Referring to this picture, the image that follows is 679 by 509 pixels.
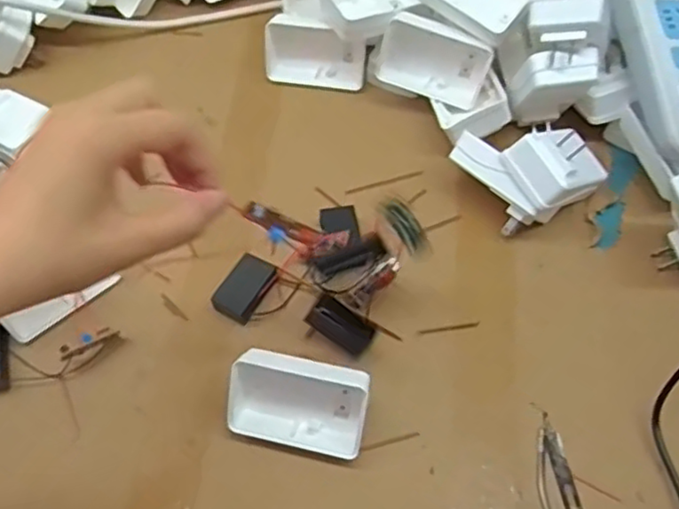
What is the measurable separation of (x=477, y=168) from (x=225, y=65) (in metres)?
0.280

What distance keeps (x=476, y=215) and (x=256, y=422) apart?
0.809ft

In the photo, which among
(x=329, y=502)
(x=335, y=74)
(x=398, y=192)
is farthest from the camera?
(x=335, y=74)

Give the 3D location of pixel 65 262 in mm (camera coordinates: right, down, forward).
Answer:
(-119, 4, 285)

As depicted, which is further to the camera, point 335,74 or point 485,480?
point 335,74

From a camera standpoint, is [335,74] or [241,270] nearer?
[241,270]

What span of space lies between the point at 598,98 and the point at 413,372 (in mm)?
279

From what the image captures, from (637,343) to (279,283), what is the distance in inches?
10.55

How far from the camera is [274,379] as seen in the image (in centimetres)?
44.8

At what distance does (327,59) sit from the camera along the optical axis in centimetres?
63.1

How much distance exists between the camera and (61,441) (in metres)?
0.449

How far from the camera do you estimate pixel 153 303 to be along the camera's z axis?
1.663 feet

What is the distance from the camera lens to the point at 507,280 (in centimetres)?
51.8

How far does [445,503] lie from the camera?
0.425 metres

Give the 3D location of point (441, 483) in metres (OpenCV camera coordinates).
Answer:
(0.067, 0.152, 0.432)

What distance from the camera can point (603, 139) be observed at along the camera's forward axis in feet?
1.941

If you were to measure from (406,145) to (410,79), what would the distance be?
5.9 cm

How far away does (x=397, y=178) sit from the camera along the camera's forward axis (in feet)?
1.875

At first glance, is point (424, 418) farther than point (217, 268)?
No

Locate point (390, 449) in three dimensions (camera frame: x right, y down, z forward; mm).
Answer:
(34, 131, 441)

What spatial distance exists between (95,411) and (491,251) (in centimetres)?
32.3

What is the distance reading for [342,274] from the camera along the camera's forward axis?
1.657 ft

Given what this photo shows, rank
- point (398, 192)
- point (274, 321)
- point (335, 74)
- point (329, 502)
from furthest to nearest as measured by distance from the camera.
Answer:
point (335, 74) > point (398, 192) > point (274, 321) > point (329, 502)
